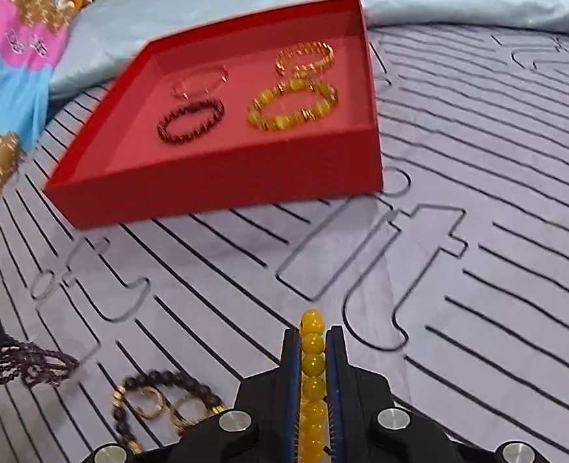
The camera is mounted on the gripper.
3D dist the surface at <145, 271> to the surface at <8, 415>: 0.148m
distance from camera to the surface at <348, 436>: 0.075m
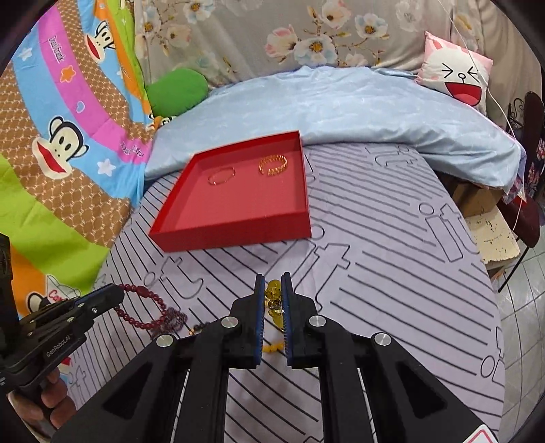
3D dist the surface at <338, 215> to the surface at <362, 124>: 0.260m
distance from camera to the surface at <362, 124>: 0.396m
